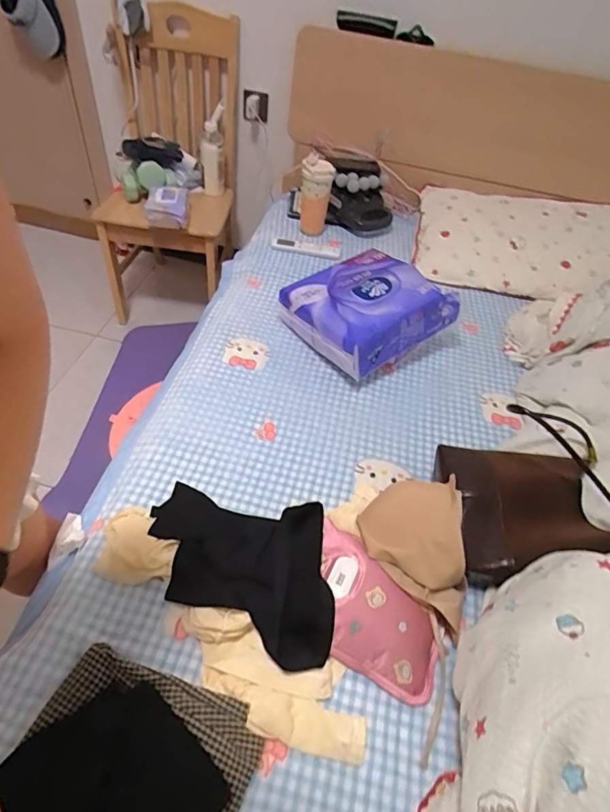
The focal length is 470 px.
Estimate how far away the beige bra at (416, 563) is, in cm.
70.5
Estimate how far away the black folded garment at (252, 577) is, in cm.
67.7
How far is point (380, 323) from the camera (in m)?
0.994
